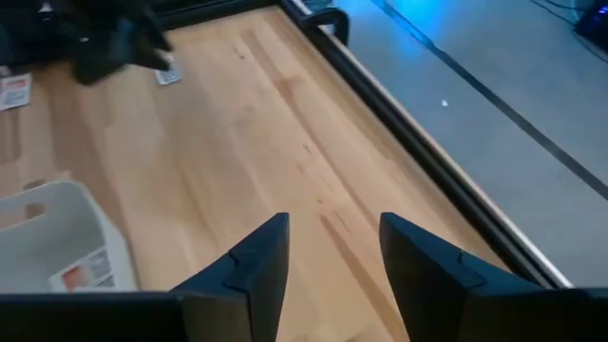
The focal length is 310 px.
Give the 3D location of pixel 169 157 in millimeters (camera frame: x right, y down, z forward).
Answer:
(-165, -15, 360)

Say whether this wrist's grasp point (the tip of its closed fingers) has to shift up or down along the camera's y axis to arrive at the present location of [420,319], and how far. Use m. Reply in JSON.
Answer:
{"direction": "down", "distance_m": 0.019}

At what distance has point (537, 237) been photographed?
1261 millimetres

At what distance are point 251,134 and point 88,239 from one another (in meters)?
0.200

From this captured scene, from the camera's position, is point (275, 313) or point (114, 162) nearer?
point (275, 313)

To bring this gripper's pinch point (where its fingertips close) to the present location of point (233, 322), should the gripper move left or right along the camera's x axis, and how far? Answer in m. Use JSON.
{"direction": "left", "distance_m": 0.023}

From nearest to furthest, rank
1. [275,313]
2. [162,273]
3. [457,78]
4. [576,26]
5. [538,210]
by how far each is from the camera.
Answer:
[275,313]
[162,273]
[538,210]
[457,78]
[576,26]

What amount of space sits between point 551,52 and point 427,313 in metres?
2.595

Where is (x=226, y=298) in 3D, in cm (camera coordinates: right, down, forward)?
(-1.3, 2.1, 4.9)

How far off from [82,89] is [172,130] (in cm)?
15.4

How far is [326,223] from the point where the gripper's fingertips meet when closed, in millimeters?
216

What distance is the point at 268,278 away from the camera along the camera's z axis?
0.073 meters

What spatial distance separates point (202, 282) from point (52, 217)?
0.285 metres

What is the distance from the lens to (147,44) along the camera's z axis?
1.124 ft

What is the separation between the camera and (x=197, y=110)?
15.83 inches

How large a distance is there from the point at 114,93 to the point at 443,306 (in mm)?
473

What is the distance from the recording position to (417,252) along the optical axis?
7.6 cm

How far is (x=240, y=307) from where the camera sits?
54 mm

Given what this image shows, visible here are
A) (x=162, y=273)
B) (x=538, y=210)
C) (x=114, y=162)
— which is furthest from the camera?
(x=538, y=210)

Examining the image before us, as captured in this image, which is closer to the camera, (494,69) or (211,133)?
(211,133)

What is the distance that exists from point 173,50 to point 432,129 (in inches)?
54.65

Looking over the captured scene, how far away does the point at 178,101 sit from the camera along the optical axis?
1.345 feet

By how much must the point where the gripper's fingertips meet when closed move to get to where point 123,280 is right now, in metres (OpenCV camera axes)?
(-0.161, 0.070, 0.136)

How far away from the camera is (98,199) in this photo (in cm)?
32.4

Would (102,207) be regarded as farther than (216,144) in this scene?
No

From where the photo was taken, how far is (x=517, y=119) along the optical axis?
1.646m

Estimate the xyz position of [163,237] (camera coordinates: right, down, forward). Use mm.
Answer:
(-146, 67, 306)
